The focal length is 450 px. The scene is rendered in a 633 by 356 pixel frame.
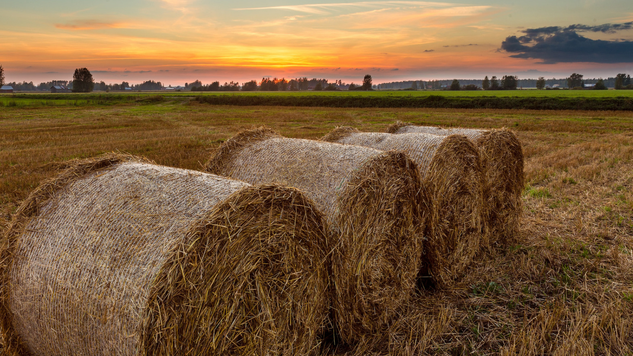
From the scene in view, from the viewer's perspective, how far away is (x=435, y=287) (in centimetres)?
630

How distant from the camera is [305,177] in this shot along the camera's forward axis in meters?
5.20

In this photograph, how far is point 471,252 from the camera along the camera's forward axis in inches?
278

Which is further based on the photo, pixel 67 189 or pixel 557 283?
pixel 557 283

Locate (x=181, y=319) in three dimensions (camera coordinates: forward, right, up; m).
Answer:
(3.12, -0.96, -1.01)

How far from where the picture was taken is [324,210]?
4840 mm

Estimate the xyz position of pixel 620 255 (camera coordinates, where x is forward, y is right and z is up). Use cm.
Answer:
(722, 462, -119)

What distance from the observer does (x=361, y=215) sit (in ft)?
16.5

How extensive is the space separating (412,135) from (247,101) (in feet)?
200

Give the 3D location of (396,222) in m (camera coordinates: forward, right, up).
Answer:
(5.60, 0.97, -0.55)

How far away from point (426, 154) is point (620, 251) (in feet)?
12.3

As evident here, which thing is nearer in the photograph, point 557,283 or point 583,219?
point 557,283

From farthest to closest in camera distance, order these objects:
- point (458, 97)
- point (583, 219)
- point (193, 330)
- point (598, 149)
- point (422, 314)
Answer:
point (458, 97) > point (598, 149) > point (583, 219) > point (422, 314) > point (193, 330)

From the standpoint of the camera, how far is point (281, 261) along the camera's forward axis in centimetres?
392

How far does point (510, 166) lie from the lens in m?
8.37

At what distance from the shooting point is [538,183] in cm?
1239

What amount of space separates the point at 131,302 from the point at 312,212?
1773mm

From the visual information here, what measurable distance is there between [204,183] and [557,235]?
6928 millimetres

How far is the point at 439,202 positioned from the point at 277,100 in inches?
2427

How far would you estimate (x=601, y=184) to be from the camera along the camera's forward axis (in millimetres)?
12080

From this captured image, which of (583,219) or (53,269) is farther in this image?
(583,219)

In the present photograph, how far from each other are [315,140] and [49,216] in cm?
353

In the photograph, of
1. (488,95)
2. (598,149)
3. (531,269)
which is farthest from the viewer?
(488,95)
